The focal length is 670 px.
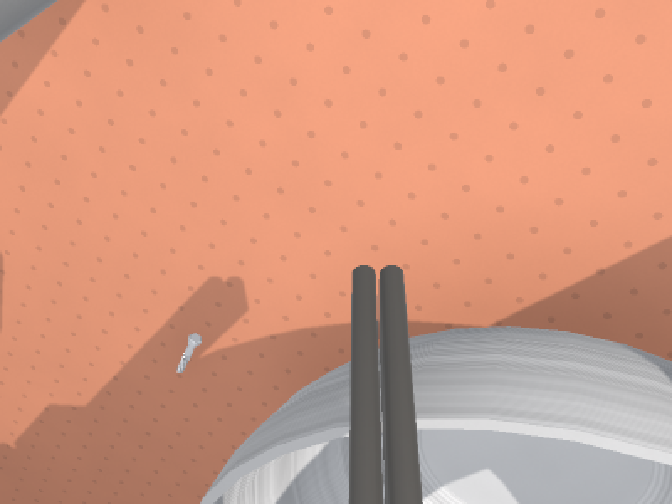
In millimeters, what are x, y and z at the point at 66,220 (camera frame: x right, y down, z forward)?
(-101, -12, 254)

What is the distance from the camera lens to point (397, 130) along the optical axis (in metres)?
0.196

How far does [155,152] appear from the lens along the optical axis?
22.5 centimetres

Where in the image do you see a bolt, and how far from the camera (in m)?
(189, 351), 0.270 m

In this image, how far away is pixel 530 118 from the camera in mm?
183

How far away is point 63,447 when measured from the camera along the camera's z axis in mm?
342

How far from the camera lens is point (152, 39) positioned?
0.202 metres

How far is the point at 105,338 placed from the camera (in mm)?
286

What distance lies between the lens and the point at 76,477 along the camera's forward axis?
0.354 meters

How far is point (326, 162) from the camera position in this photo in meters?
0.208

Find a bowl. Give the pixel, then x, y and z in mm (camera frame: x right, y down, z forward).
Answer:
(548, 503), at (81, 96, 259)
